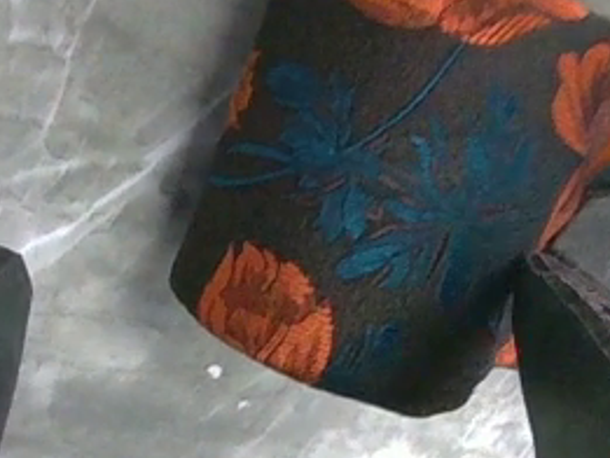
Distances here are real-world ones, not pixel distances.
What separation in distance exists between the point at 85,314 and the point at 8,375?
0.037 metres

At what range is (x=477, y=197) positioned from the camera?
0.148 metres

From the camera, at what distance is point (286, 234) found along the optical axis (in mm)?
146

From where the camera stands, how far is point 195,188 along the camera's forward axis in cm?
18.2

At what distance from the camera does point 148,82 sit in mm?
169

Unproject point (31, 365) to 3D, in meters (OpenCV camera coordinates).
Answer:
(-0.047, 0.023, 0.177)

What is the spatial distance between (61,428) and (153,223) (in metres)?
0.041

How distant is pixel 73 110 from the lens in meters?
0.164

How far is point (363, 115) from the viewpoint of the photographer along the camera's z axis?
5.63 inches

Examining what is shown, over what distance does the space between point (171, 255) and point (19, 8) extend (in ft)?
0.174

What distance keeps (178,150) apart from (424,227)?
0.051m

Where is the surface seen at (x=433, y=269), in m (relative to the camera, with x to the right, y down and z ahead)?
(0.019, 0.006, 0.149)

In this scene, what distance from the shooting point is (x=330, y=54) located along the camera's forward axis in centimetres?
14.3

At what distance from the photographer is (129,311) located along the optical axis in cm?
18.3
